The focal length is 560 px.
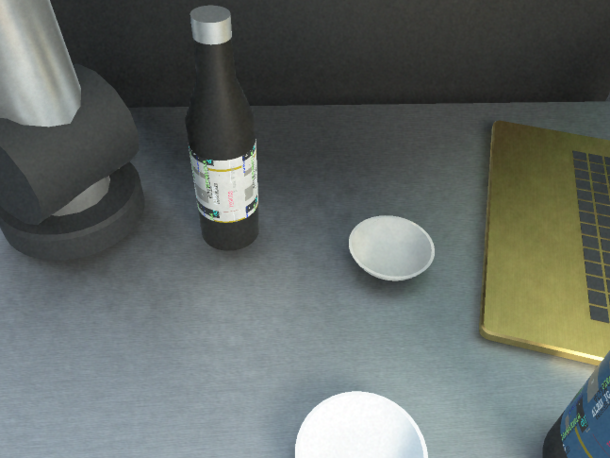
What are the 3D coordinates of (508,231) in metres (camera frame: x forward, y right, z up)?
(0.577, 0.213, -0.003)

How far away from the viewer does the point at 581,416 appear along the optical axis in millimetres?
365

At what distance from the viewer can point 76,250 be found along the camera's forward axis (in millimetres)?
539

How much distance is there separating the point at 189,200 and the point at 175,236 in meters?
0.055

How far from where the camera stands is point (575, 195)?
2.036ft

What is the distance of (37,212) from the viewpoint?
19.50 inches

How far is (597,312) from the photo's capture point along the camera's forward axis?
0.505 meters

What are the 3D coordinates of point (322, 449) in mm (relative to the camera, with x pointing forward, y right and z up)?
(418, 13, -166)

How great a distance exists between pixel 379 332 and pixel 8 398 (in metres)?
0.308

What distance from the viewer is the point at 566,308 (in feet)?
1.669

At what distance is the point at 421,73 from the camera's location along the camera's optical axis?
82.8 centimetres

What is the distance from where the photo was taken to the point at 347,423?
433mm

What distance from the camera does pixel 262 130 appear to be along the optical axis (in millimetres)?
710

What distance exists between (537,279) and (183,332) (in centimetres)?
33.7

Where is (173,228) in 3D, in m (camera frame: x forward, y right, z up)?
(0.584, -0.136, 0.001)
